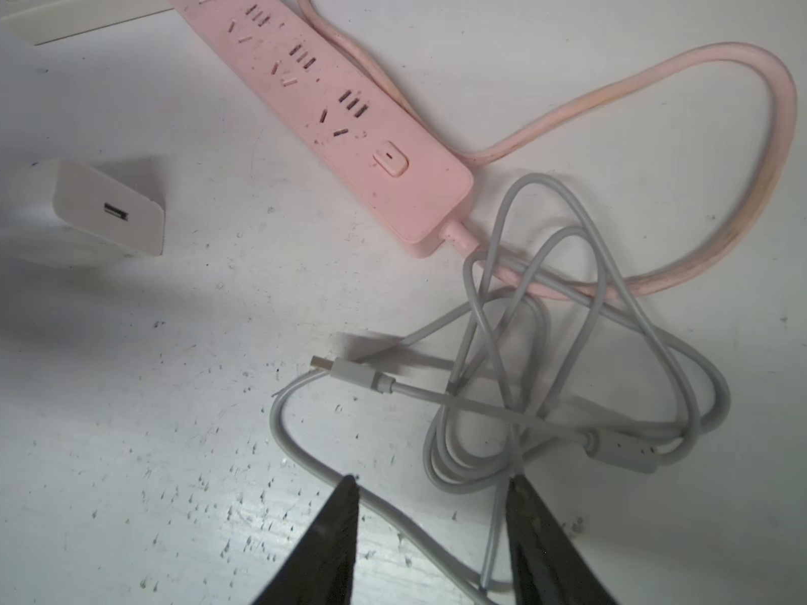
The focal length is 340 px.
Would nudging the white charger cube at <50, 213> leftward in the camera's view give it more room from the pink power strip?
Yes.
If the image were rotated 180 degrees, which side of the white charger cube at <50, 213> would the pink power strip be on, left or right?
Left.
